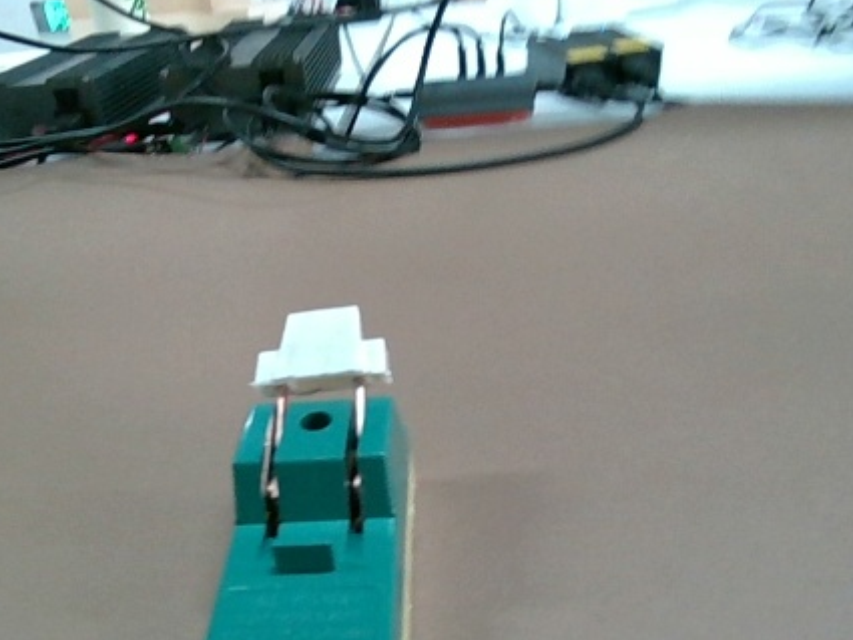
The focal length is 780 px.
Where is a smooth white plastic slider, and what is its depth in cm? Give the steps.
Position in the image: (324, 356)
Edge pixels: (258, 357), (384, 344)
Apparent size = √((384 - 258)² + (357 - 344)²) = 127 px
True size ≈ 3.7 cm
Distance = focal length · true size / apparent size = 780 · 3.7 / 127 = 22.7 cm
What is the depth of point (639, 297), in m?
0.342
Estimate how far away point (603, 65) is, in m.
0.638
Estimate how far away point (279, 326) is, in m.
0.357
